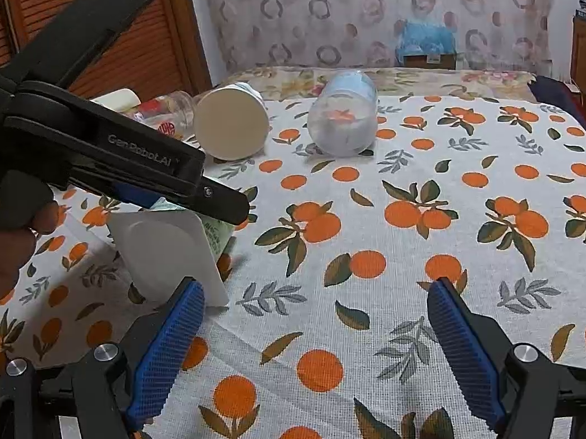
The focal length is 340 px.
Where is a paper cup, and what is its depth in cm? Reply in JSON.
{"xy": [229, 116], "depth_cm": 30.0}
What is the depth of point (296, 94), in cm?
127.6
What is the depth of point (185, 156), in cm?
13.1
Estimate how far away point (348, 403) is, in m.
0.126
